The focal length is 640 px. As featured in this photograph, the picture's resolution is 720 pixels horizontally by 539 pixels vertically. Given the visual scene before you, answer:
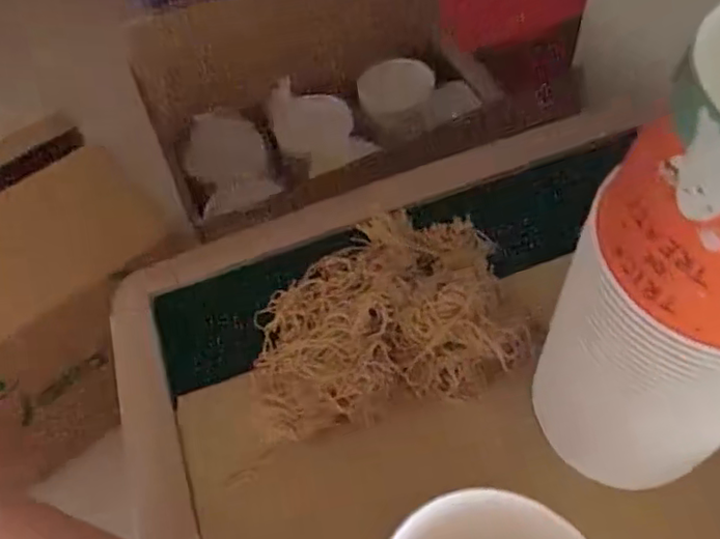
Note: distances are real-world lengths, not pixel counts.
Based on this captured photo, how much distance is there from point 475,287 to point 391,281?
8.9 centimetres

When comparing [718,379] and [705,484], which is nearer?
[718,379]

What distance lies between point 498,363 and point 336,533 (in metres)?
0.23

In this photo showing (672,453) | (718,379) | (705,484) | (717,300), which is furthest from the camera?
(705,484)

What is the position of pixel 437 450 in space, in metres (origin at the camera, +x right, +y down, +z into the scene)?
(0.078, 0.183, 0.646)

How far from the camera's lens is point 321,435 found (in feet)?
2.08

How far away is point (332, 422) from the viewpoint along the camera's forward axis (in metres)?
0.63

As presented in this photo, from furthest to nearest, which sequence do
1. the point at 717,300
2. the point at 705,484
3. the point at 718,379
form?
the point at 705,484, the point at 718,379, the point at 717,300

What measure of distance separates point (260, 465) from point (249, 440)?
0.091 feet

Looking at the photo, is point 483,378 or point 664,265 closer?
point 664,265

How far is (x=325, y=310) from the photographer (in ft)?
2.21

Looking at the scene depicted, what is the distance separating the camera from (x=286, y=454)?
0.63m

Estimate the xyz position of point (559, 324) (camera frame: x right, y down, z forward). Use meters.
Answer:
(0.162, 0.045, 0.517)

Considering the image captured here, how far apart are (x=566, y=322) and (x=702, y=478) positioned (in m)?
0.24

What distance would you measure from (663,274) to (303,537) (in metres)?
0.44

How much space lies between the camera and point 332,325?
25.99 inches

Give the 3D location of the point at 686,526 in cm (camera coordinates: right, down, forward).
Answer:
(30.4, 23.9, 59.6)

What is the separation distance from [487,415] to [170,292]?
39.0 centimetres

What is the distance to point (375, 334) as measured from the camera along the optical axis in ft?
2.11

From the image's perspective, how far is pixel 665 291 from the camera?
1.146ft

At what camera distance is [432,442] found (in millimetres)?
645

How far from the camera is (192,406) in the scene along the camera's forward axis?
64.2 centimetres

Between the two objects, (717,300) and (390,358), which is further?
(390,358)
